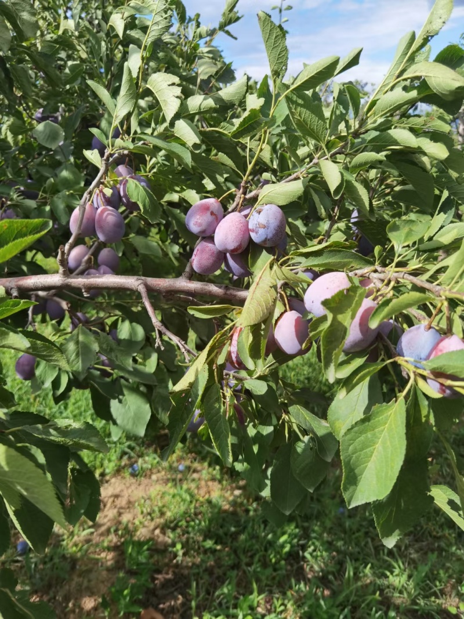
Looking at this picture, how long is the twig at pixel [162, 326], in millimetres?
The span of the twig at pixel [162, 326] along its longest direction is 85 millimetres.
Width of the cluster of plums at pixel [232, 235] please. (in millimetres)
A gripper closing on the cluster of plums at pixel [232, 235] needs an opening of about 87 millimetres.
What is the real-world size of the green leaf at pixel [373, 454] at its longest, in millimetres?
The overall length of the green leaf at pixel [373, 454] works out to 82 millimetres.
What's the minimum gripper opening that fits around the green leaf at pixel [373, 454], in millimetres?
The green leaf at pixel [373, 454] measures 45 millimetres across.
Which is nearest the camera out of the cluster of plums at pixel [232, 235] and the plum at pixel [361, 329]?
Of the plum at pixel [361, 329] and the cluster of plums at pixel [232, 235], the one nearer the lens is the plum.
